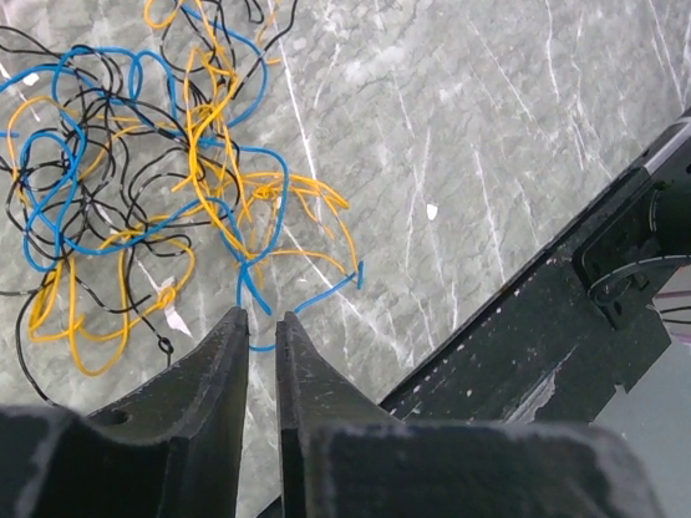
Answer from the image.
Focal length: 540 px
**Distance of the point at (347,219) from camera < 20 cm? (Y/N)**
N.

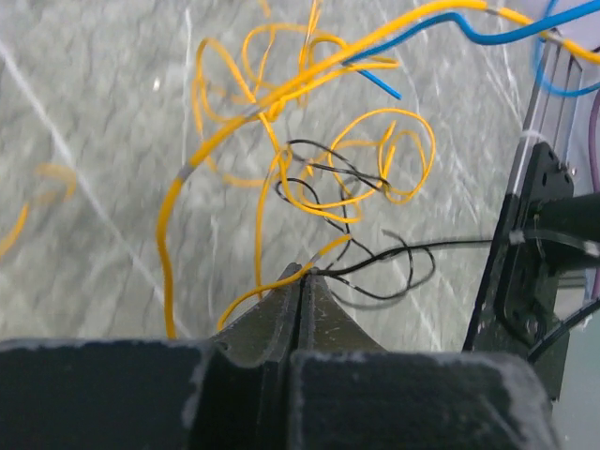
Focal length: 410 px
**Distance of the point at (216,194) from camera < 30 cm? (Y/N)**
Y.

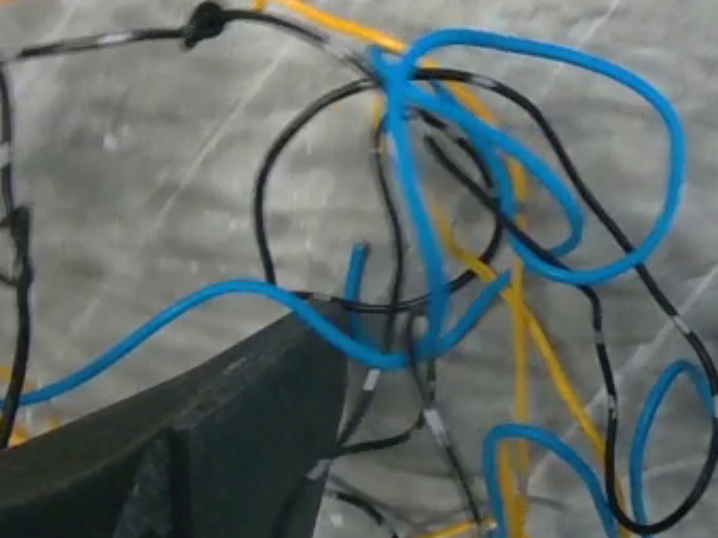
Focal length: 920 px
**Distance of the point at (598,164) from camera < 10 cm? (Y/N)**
N.

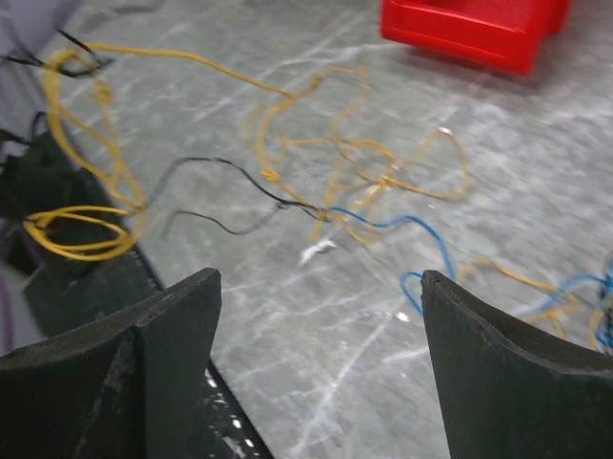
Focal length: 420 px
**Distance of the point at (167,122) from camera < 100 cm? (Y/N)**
Y.

